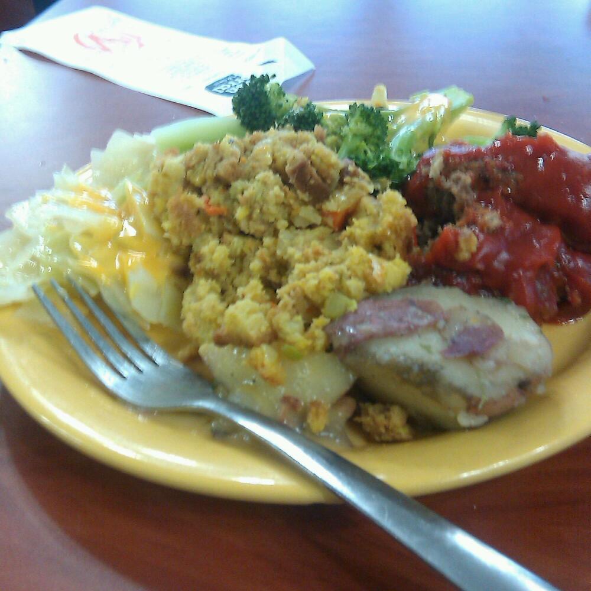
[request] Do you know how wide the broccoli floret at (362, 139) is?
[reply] 1.4 in.
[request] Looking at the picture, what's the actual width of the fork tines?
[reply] 0.9 in.
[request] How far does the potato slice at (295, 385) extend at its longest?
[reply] 2.1 in.
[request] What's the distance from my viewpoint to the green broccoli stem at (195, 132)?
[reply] 15.3 in.
